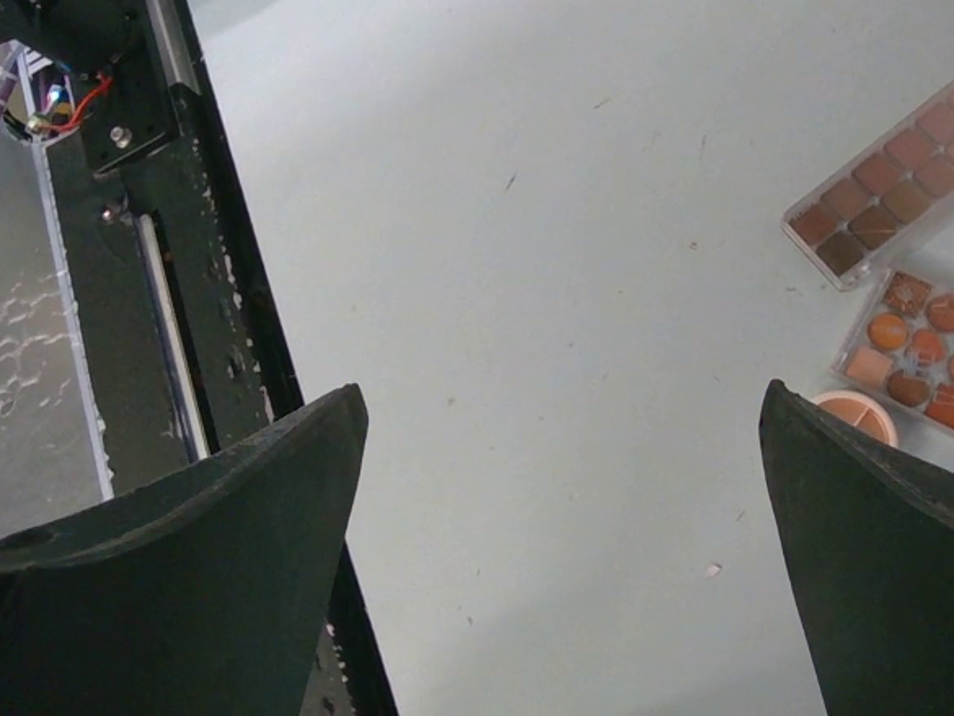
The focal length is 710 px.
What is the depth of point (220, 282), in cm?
45.4
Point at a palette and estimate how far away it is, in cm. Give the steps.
Position in the image: (923, 170)
Endpoints: (882, 135), (946, 216)
Span in the image = sqrt((946 - 882)^2 + (216 - 135)^2) = 103 px
Actual span ≈ 5.4 cm
Distance = focal length * actual span / span in the image = 710 * 5.4 / 103 = 37.2 cm
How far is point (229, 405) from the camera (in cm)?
43.6
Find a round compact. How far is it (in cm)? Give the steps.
Position in the image: (870, 410)
Endpoints: (827, 393), (895, 430)
Span in the image = sqrt((895 - 827)^2 + (430 - 393)^2) = 77 px
Actual span ≈ 3.5 cm
Distance = focal length * actual span / span in the image = 710 * 3.5 / 77 = 32.3 cm
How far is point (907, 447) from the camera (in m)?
0.341
